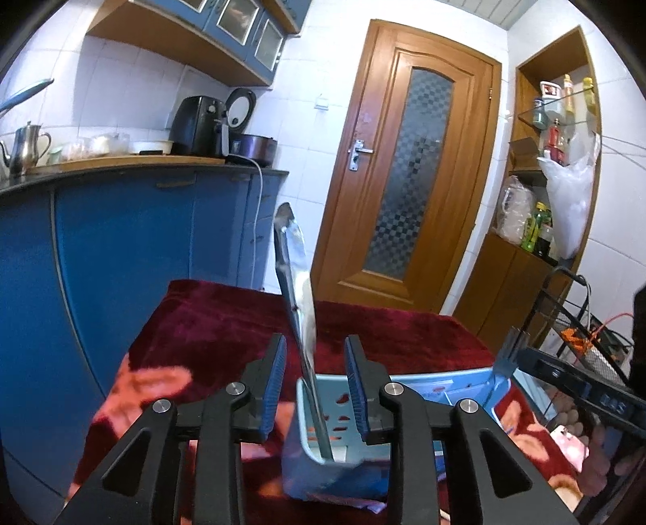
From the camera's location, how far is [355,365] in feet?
0.314

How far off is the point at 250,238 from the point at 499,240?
1.248 meters

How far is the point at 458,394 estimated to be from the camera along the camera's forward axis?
0.180 m

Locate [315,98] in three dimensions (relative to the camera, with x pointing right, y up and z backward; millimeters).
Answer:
(-10, 1018, -1169)

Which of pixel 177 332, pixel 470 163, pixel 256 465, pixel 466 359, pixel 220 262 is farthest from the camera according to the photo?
pixel 470 163

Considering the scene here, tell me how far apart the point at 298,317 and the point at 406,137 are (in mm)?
1384

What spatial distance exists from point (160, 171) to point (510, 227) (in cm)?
141.1

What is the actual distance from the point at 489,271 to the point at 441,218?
417 millimetres

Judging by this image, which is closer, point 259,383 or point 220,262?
point 259,383

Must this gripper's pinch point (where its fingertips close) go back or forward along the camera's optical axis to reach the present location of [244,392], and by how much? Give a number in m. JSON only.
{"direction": "back", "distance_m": 0.058}

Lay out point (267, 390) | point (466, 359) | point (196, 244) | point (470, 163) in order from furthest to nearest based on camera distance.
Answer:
point (470, 163), point (196, 244), point (466, 359), point (267, 390)

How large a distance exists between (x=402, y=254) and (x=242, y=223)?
35.37 inches

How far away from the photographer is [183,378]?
0.224 meters

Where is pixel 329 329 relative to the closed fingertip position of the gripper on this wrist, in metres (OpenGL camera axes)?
(0.019, -0.047, -0.251)

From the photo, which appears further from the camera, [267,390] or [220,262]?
[220,262]

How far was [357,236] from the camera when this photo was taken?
1.397m

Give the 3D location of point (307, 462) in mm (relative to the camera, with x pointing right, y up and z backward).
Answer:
(-5, -95, -102)

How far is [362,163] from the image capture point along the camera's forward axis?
1243 mm

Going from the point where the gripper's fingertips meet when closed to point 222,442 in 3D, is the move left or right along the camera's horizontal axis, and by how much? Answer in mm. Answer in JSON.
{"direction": "left", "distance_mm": 25}

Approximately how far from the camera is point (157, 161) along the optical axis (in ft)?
1.529

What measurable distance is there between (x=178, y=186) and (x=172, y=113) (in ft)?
2.342

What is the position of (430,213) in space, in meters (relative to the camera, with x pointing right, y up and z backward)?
(0.633, 0.354, -1.273)

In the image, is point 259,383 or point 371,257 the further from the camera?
point 371,257

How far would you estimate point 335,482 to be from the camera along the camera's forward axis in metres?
0.106

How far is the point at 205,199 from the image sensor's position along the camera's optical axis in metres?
0.749

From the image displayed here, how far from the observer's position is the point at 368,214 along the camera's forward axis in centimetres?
134.1

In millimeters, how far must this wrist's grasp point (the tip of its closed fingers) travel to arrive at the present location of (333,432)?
110
